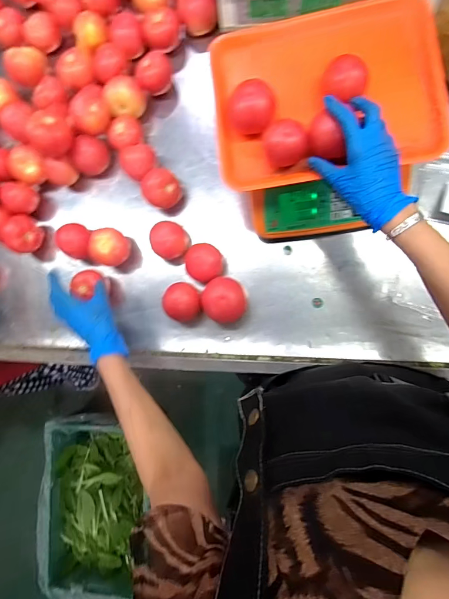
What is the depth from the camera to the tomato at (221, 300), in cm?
55.9
